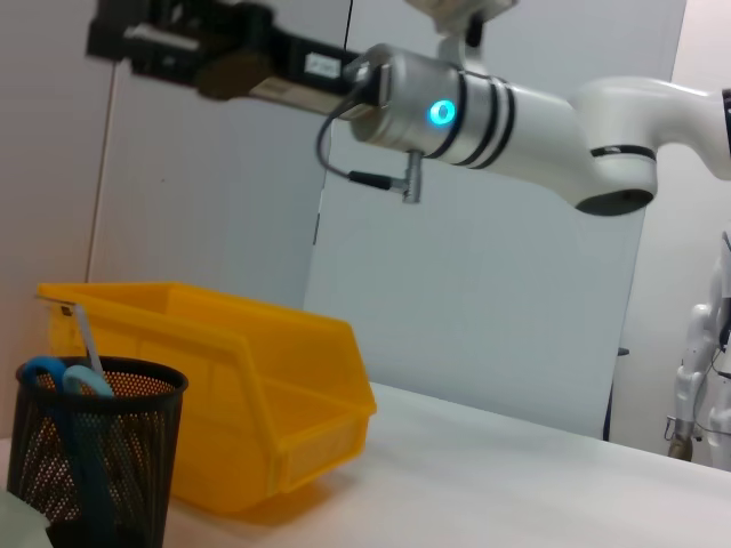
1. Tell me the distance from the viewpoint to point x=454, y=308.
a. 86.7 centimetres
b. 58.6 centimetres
a
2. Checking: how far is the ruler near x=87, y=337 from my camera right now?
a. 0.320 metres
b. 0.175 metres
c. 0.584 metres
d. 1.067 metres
a
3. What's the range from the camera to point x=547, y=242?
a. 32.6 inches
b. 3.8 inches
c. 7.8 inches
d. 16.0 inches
a
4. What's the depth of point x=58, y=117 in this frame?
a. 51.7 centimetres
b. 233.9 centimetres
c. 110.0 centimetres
a
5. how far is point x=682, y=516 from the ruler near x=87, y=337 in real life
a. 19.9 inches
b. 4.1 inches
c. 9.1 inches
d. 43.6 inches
a
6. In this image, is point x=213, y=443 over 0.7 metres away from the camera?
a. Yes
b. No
b
